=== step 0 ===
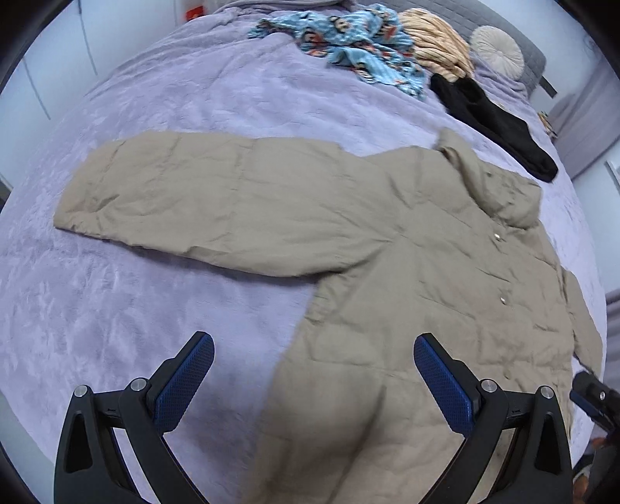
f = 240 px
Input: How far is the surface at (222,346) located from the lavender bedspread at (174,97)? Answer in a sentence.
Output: A straight line from the surface at (222,346) to the lavender bedspread at (174,97) would be 37.5 centimetres long.
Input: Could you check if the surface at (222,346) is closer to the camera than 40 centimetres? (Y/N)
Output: Y
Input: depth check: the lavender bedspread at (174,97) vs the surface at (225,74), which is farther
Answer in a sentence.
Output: Between the lavender bedspread at (174,97) and the surface at (225,74), the object deeper in the scene is the surface at (225,74).
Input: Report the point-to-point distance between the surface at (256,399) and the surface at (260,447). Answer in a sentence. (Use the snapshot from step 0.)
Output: Measured point to point, the surface at (256,399) and the surface at (260,447) are 4.2 centimetres apart.
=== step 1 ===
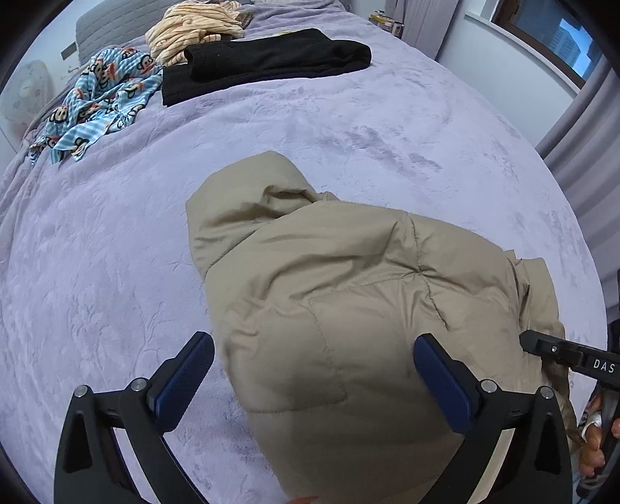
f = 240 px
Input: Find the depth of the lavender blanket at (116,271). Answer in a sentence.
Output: From where the picture was taken, the lavender blanket at (116,271) is about 20.1 centimetres away.
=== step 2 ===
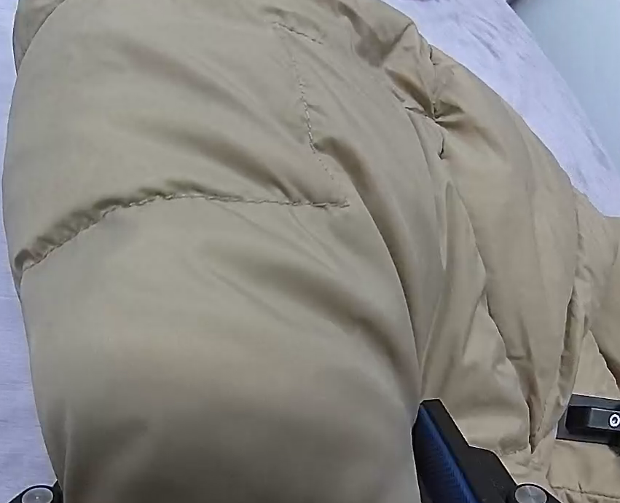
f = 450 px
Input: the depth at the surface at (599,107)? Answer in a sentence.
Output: From where the picture was taken, the surface at (599,107) is about 112.8 centimetres away.
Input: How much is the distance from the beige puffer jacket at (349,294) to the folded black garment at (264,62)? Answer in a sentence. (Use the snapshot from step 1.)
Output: From the beige puffer jacket at (349,294) to the folded black garment at (264,62) it is 52.3 centimetres.
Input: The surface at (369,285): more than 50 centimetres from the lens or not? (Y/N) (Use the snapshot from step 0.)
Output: N
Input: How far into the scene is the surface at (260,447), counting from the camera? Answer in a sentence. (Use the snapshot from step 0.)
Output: The estimated depth of the surface at (260,447) from the camera is 14.6 centimetres.
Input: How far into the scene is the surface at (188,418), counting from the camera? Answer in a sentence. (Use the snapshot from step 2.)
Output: The estimated depth of the surface at (188,418) from the camera is 6.3 centimetres.
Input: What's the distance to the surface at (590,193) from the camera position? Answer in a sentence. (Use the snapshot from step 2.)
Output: The camera sees the surface at (590,193) at a depth of 61.8 centimetres.
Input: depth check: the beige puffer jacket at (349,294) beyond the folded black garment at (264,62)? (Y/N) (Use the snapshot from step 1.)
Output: N
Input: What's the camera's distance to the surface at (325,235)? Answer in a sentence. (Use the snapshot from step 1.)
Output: Measured from the camera, the surface at (325,235) is 13.4 centimetres away.
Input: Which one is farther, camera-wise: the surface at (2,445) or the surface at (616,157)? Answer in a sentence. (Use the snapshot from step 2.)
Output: Between the surface at (2,445) and the surface at (616,157), the object deeper in the scene is the surface at (616,157).
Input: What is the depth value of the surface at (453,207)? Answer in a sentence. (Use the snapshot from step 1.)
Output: The depth of the surface at (453,207) is 26.9 centimetres.
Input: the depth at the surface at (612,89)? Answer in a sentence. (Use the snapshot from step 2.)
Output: The range from the camera to the surface at (612,89) is 108.7 centimetres.
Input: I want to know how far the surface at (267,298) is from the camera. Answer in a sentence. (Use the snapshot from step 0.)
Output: The surface at (267,298) lies at roughly 19.7 centimetres from the camera.
